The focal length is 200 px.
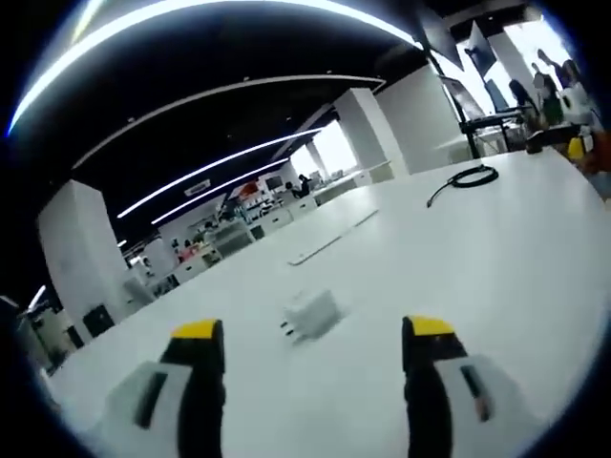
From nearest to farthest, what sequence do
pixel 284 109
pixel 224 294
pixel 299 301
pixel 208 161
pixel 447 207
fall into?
pixel 299 301 < pixel 447 207 < pixel 224 294 < pixel 284 109 < pixel 208 161

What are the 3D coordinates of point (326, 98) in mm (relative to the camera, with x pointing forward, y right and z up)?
(4023, 386, 3035)

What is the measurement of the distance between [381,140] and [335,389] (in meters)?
4.556

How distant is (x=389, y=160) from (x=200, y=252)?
3.931 m

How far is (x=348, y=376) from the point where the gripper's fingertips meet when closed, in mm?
75

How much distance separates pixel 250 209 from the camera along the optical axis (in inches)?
222.46

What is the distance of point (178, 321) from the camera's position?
1.259 ft

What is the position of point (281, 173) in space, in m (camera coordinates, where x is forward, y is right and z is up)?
(5.781, -0.845, 1.617)

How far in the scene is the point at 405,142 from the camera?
4.415m

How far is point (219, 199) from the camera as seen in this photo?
216.68 inches

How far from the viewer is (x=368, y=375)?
0.384ft

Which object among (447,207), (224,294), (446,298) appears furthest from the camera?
(224,294)

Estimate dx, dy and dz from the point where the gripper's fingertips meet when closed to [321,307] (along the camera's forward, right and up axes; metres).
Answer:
(0.074, 0.015, -0.033)

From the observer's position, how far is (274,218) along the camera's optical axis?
2546 mm

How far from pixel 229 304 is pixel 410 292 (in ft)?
1.109

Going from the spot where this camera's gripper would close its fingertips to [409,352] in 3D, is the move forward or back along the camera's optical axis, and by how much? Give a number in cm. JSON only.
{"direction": "back", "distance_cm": 5.6}

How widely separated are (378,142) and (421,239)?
427.8 centimetres

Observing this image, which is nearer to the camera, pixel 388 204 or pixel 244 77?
pixel 388 204

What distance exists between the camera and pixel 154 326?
400mm

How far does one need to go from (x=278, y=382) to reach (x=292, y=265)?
11.70 inches

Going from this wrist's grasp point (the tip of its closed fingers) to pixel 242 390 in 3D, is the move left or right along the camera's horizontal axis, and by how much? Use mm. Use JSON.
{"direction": "left", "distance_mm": 64}

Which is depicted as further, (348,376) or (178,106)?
(178,106)

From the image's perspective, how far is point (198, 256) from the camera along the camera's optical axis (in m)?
1.986

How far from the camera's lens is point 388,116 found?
442.8 cm

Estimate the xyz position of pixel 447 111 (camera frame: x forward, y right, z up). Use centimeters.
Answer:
(306.9, 301.9, 255.5)

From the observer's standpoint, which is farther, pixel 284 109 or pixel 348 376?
pixel 284 109

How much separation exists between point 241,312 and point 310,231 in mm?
395
